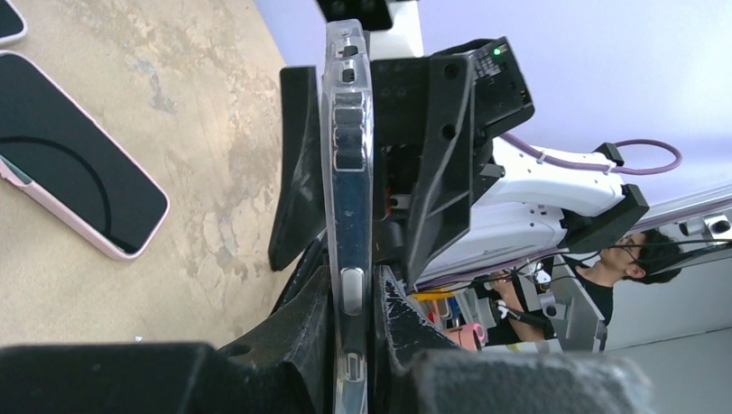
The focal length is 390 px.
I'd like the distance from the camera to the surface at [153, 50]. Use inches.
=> Its depth is about 15.9 in.
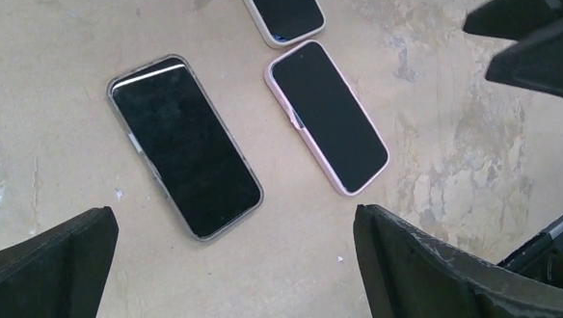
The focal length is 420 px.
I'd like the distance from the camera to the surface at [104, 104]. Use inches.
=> Its depth is about 12.6 in.
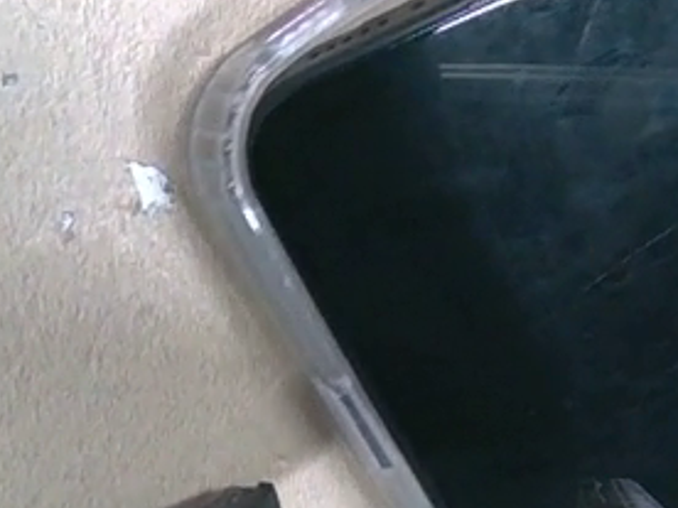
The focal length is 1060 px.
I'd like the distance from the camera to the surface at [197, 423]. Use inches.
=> Its depth is about 5.7 in.
